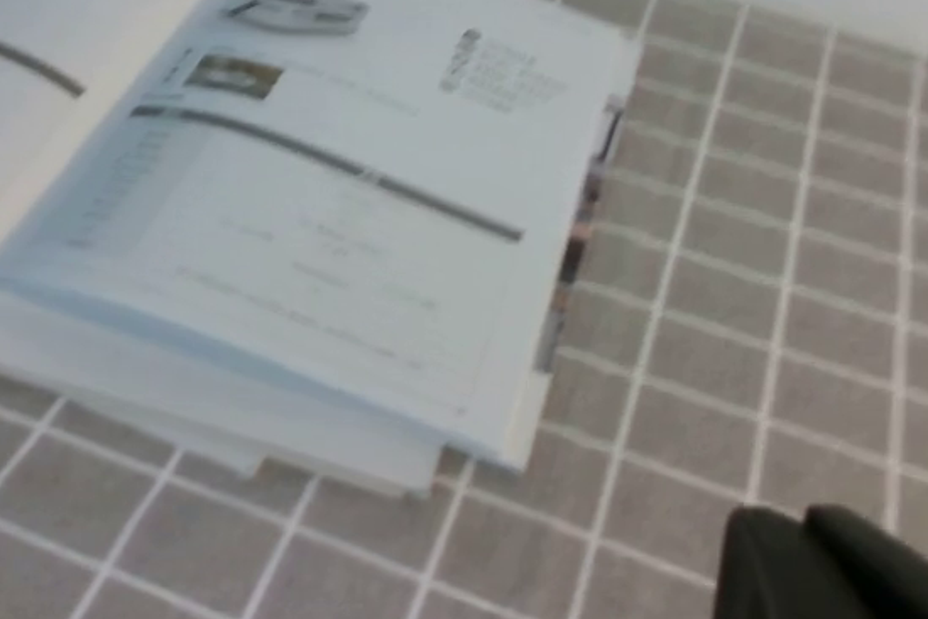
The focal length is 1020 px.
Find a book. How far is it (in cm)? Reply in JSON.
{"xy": [213, 176], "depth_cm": 42.7}
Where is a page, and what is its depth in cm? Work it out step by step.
Location: (337, 200)
Endpoints: (148, 96), (563, 240)
Apparent span = sqrt((563 - 148)^2 + (240 - 96)^2) = 439 px
Physical span: about 19.1 cm
Distance from the camera = focal length * physical span / apparent span = 1020 * 19.1 / 439 = 44.4 cm
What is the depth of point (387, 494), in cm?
35.9
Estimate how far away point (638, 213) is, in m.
0.46
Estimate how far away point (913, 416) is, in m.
0.40
